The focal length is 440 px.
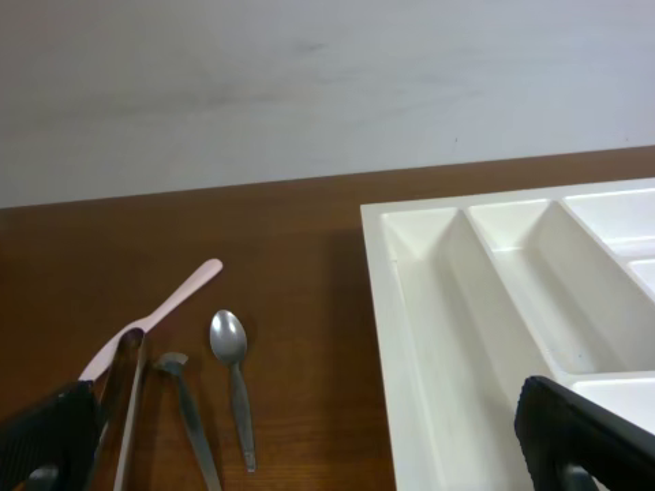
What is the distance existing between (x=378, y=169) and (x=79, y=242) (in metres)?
0.40

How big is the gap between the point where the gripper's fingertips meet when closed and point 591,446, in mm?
52

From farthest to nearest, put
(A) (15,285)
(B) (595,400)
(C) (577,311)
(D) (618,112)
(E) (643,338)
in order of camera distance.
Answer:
1. (D) (618,112)
2. (A) (15,285)
3. (C) (577,311)
4. (E) (643,338)
5. (B) (595,400)

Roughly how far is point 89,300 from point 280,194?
0.27 m

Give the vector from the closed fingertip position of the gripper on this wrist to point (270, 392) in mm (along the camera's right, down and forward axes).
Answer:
(-35, 69, 213)

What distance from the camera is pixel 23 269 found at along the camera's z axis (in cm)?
49.0

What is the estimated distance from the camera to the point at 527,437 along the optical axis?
9.3cm

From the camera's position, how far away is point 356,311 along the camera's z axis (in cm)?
37.2

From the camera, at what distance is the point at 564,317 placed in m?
0.34

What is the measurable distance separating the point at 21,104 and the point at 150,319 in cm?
40.3

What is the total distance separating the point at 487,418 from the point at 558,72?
0.45 meters

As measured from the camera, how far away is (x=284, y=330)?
36.0cm

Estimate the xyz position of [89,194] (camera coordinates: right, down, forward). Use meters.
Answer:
(-0.351, -0.075, 0.638)

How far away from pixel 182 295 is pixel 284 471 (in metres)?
0.21

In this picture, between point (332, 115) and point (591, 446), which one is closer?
point (591, 446)

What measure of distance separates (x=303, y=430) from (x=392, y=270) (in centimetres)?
12.9

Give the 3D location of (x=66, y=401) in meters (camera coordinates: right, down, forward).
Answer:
(-0.050, 0.030, 0.082)

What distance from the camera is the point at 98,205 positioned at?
0.62m

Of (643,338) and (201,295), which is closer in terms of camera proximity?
(643,338)

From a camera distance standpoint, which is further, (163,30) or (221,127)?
(221,127)

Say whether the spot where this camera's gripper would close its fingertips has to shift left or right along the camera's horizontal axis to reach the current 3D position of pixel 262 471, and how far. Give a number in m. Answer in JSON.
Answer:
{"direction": "left", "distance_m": 0.034}

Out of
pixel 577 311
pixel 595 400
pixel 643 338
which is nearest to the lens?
pixel 595 400

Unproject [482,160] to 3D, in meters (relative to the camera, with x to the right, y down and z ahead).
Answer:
(0.207, -0.114, 0.600)

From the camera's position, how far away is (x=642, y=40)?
521 millimetres

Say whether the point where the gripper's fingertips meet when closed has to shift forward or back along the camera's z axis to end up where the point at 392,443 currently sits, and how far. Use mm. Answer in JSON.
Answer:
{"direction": "forward", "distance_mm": 110}

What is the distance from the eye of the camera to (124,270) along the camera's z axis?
1.521 feet

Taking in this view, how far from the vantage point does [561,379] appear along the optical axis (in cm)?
24.1
